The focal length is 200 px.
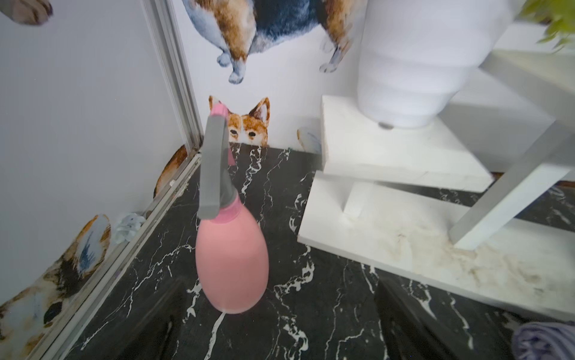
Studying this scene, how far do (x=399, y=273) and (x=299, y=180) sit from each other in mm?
211

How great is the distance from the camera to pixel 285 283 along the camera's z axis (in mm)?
261

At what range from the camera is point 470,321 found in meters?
0.24

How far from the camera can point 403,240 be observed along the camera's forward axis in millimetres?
293

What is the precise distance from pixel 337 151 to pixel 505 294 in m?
0.28

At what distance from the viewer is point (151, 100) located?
370mm

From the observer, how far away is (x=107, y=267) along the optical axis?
29.0 cm

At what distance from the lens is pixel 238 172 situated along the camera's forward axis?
40.7cm

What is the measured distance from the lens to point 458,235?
0.28m

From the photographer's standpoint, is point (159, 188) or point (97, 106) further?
point (159, 188)

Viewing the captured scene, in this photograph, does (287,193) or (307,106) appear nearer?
(287,193)

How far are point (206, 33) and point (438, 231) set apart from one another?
0.50 m

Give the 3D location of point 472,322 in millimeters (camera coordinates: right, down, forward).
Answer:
(225, 162, 236)

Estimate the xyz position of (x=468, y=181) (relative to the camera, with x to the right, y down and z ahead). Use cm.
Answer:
(16.6, 0.5, 17.7)

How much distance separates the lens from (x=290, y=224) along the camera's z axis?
32.4 cm

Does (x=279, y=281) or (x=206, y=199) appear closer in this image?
(x=206, y=199)

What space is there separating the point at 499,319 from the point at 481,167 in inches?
7.57

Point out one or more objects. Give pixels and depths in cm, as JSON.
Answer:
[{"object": "white pot", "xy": [413, 62], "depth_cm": 17.7}, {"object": "pink spray bottle", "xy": [231, 259], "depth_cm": 17.5}]
